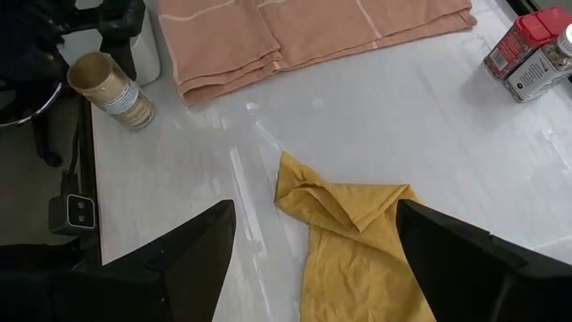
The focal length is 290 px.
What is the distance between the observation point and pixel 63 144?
1367mm

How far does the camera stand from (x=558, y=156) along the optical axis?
398 millimetres

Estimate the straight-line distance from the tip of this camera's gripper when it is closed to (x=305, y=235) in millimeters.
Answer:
284

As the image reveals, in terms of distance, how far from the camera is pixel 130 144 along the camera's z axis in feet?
1.460

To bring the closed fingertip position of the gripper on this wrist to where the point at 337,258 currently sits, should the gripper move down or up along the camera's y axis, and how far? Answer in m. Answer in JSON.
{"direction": "down", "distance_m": 0.103}

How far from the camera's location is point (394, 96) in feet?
1.463

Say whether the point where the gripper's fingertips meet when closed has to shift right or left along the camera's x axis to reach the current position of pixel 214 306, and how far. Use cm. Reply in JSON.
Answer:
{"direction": "left", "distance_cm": 3.4}

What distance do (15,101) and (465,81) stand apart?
5.914 ft

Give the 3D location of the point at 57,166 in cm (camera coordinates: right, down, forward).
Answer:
(-108.9, 2.1, 133.8)

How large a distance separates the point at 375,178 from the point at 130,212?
0.349 metres

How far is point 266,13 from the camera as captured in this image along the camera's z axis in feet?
1.674

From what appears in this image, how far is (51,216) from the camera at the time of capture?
35.4 centimetres

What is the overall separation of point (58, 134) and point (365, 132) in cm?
156.4

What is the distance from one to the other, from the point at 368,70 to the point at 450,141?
166 mm

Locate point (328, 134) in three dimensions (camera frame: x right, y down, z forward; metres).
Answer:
(0.055, -0.041, 0.430)

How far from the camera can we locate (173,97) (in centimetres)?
46.9

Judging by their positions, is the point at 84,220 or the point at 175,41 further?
the point at 175,41

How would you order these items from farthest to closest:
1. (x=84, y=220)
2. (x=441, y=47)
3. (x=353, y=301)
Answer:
1. (x=441, y=47)
2. (x=84, y=220)
3. (x=353, y=301)

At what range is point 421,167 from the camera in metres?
0.405

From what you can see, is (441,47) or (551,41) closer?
(551,41)

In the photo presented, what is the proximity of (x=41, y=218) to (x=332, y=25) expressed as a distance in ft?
4.858

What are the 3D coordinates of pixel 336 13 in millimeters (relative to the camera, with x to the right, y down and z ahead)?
(78, -258, 503)

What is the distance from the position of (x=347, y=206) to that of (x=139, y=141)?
327 mm

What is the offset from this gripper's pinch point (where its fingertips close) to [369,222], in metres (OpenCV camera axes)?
(0.084, 0.054, 0.242)

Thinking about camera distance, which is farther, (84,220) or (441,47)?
(441,47)

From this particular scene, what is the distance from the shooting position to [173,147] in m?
0.438

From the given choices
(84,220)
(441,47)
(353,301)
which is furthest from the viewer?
(441,47)
